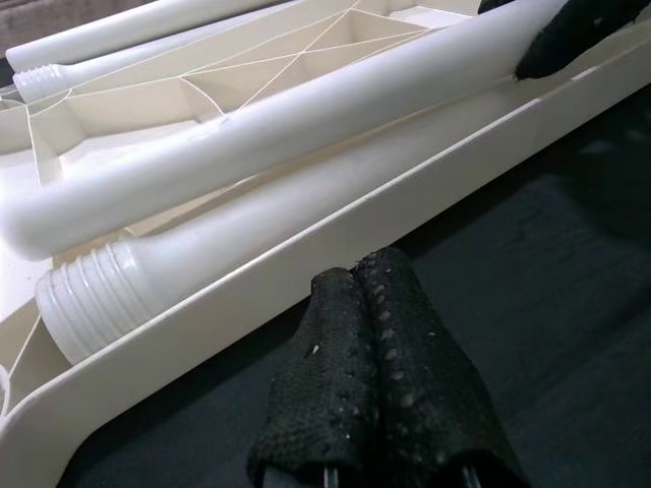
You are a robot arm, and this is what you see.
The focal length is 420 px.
- pixel (145, 179) vs pixel (221, 353), which is further away
(a) pixel (145, 179)
(b) pixel (221, 353)
- (b)
- I want to know how far pixel (134, 356) is from the camera.
(a) 0.073 m
(b) 0.039 m
(c) 0.138 m
(d) 0.262 m
- (c)
- What's the depth of pixel (369, 214) in this frame?
(a) 0.168 m
(b) 0.107 m
- (a)
- How far apart, point to point, are pixel (245, 256) and pixel (369, 214)?
(a) 0.125 m
(b) 0.052 m
(c) 0.081 m
(d) 0.193 m
- (b)
- So how far away from us is pixel (245, 256) in this picture?
(a) 0.158 m
(b) 0.049 m
(c) 0.282 m
(d) 0.088 m
- (a)
- what depth is pixel (153, 444) at
(a) 0.152 m
(b) 0.069 m
(c) 0.722 m
(d) 0.331 m
- (a)
